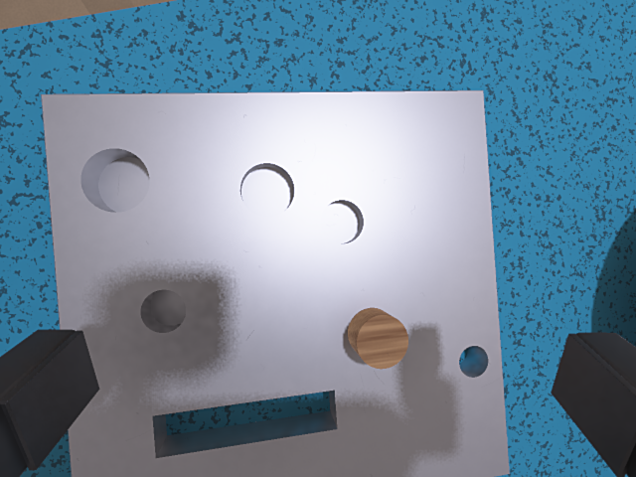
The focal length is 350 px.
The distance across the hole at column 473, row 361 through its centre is 1.3 cm.
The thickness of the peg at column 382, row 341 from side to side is 1.9 cm.
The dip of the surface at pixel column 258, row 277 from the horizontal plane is 0°.
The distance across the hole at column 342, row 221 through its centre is 1.7 cm.
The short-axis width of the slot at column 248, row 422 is 1.5 cm.
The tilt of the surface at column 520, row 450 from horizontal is 0°.
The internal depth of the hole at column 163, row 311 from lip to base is 1.1 cm.
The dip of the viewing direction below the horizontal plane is 81°.
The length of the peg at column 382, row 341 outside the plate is 1.4 cm.
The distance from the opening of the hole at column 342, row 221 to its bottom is 0.6 cm.
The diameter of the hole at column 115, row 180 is 2.3 cm.
